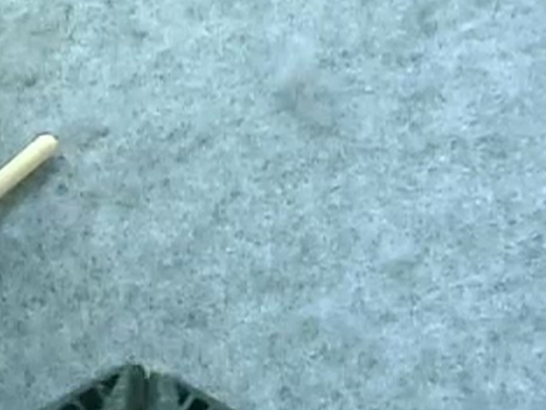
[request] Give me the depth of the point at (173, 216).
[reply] It's roughly 19.2 cm from the lens.
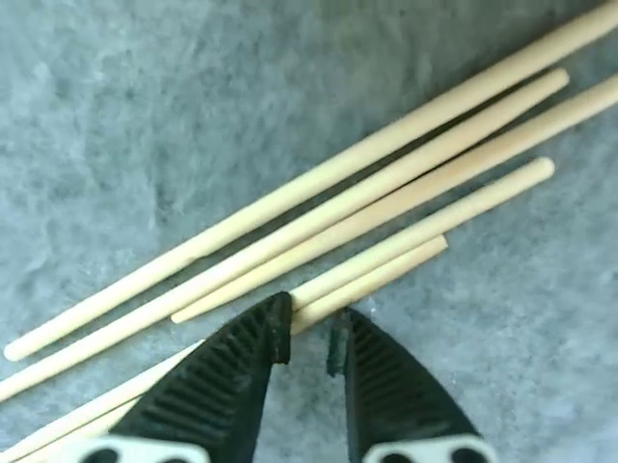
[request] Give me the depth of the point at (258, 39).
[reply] It's roughly 8.7 cm from the lens.
